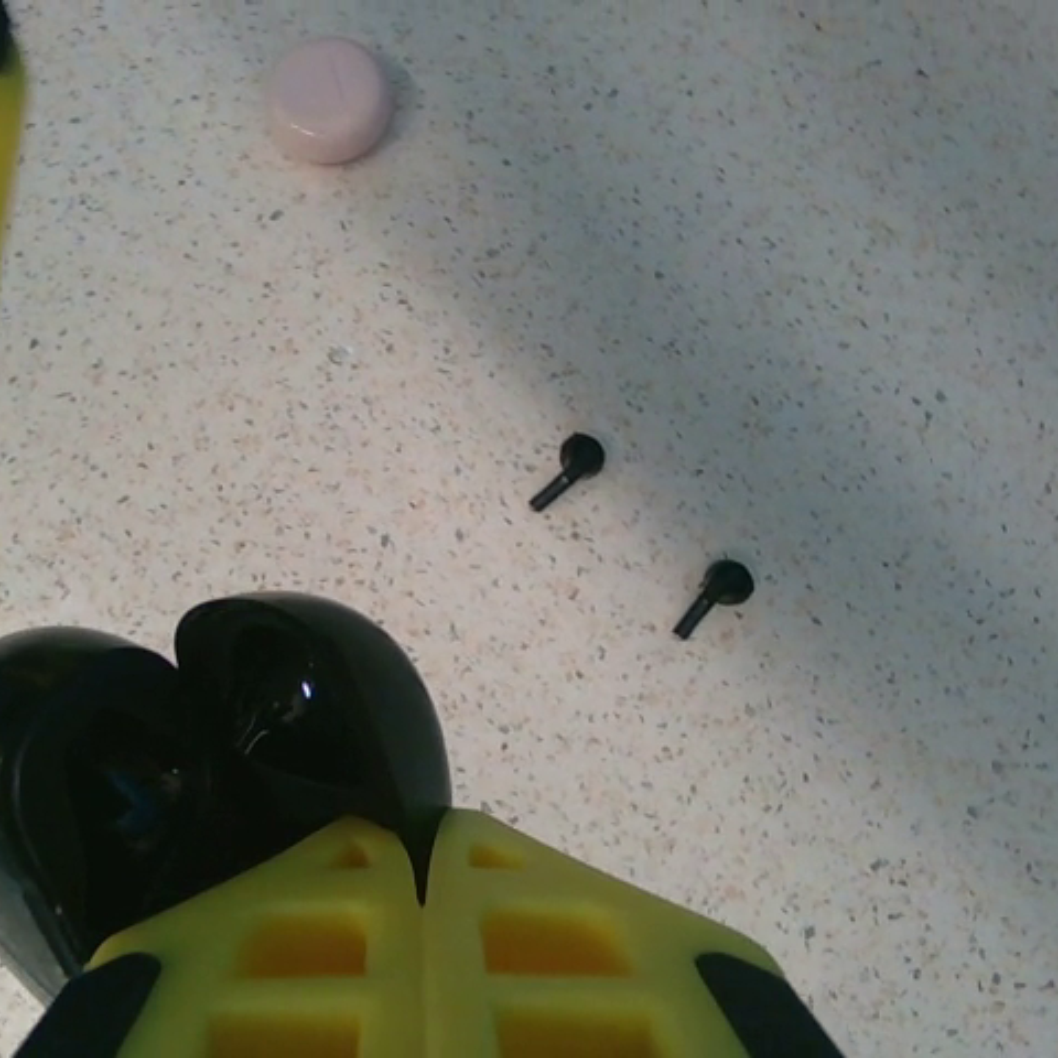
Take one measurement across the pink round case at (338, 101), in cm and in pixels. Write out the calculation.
Actual size: about 4.7 cm
Endpoints: (269, 109), (393, 95)
Size in pixels = sqrt((393 - 269)^2 + (109 - 95)^2) = 125 px
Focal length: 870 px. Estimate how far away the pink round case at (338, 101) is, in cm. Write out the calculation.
Depth = focal length * actual size / size in pixels = 870 * 4.7 / 125 = 32.7 cm
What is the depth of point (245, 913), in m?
0.070
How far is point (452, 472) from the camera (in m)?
0.311
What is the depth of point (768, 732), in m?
0.289
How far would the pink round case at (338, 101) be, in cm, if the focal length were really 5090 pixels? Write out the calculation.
Depth = focal length * actual size / size in pixels = 5090 * 4.7 / 125 = 191.4 cm
